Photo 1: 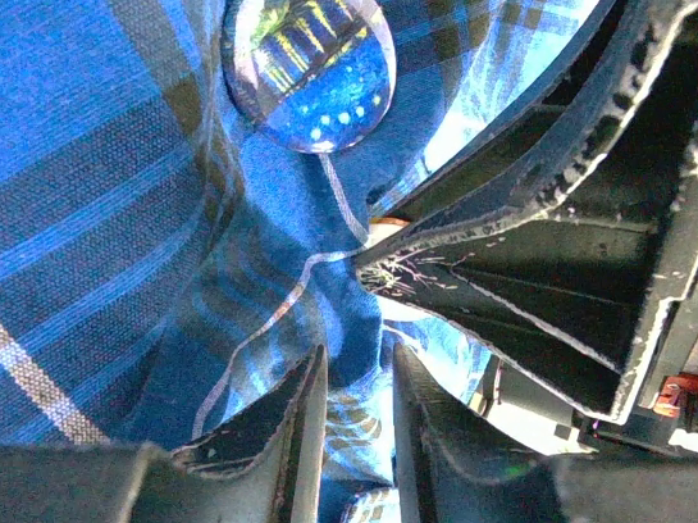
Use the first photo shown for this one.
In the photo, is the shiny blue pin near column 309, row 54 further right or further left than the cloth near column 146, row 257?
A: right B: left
A
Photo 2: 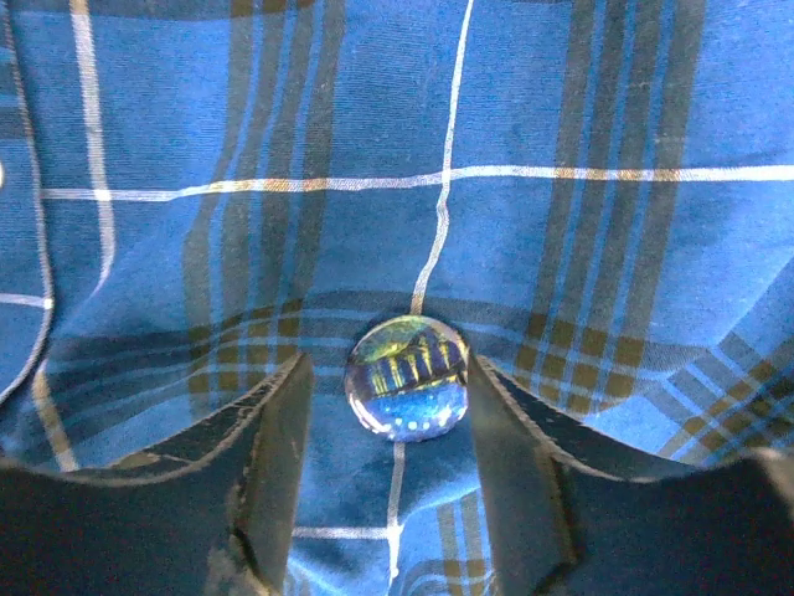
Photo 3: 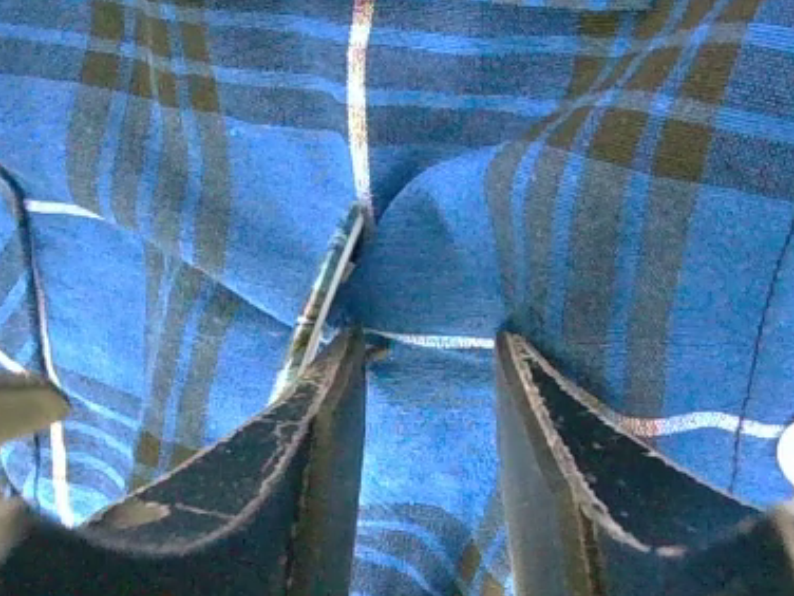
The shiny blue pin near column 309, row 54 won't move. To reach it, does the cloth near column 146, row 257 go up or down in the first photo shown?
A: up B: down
A
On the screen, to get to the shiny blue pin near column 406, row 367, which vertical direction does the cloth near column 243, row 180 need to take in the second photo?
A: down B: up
A
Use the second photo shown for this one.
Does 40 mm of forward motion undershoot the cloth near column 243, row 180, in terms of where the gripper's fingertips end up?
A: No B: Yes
A
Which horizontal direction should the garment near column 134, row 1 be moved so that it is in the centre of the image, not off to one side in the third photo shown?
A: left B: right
B
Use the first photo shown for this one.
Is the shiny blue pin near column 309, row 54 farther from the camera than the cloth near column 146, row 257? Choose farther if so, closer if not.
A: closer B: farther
B
